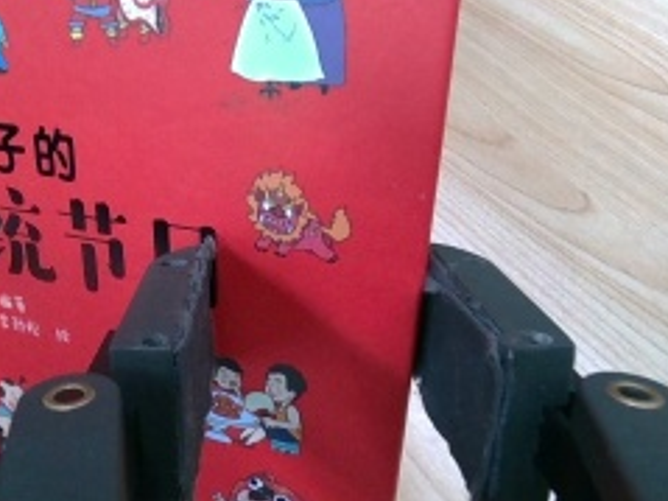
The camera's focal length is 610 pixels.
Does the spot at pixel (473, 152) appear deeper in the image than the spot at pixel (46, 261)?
Yes
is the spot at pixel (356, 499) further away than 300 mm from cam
No
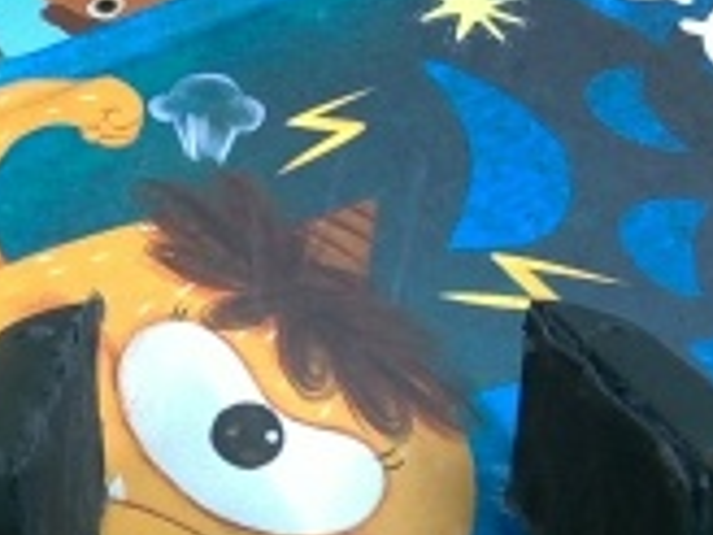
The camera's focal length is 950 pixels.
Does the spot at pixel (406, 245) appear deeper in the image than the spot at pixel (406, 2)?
No
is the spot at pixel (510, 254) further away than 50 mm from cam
Yes
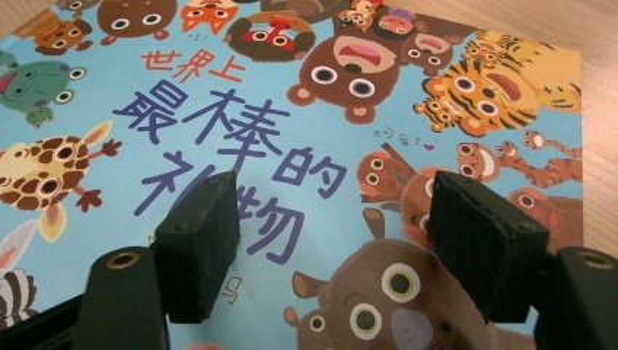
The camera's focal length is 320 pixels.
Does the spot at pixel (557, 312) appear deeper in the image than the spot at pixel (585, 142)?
No
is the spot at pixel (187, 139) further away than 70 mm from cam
Yes
